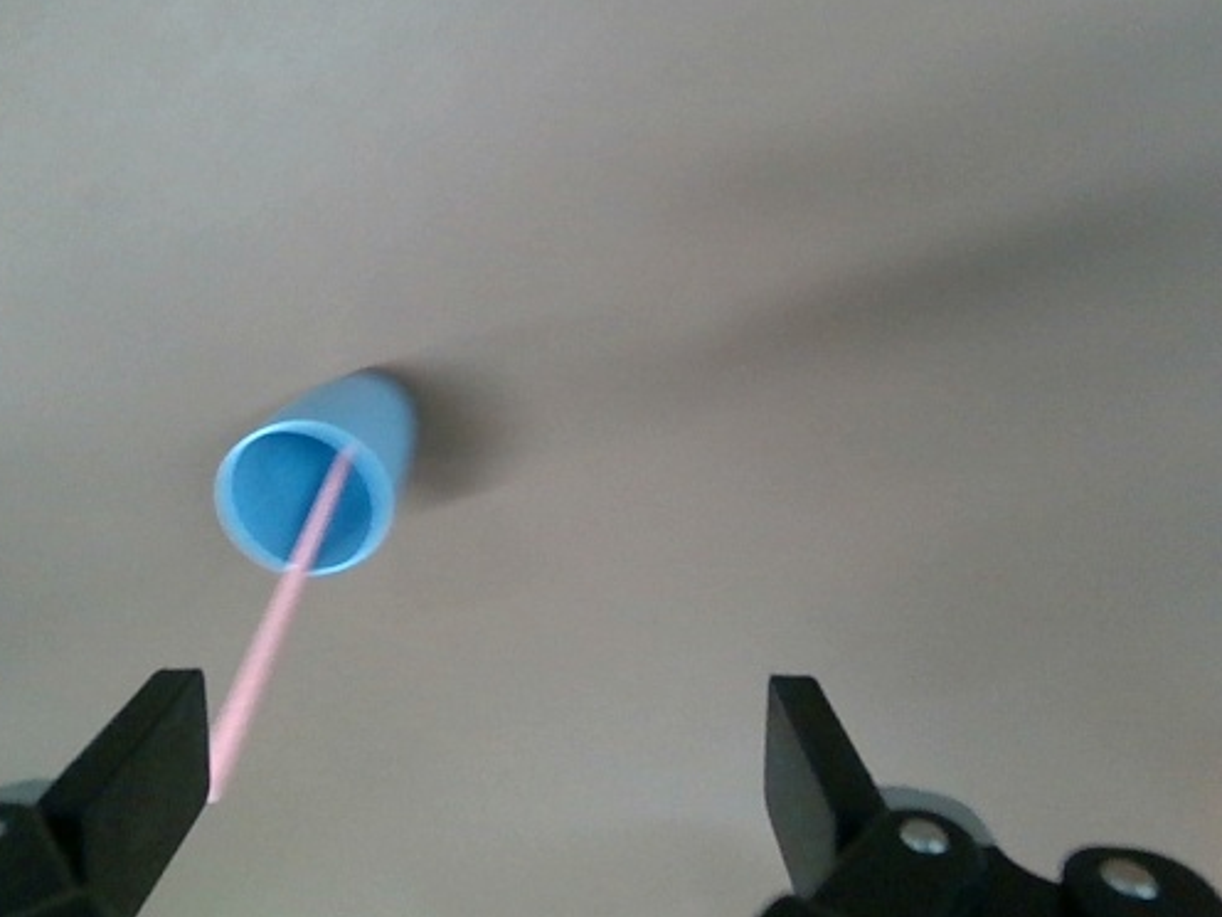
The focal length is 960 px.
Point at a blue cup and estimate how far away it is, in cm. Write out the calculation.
Pixel: (272, 474)
Edge pixels: (279, 412), (376, 545)
Span in the image = √((376 - 279)² + (545 - 412)²) = 165 px
Physical span ≈ 7.6 cm
Distance = focal length · physical span / span in the image = 960 · 7.6 / 165 = 44.2 cm
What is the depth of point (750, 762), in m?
0.589
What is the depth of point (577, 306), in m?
0.509
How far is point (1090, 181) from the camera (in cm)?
46.7
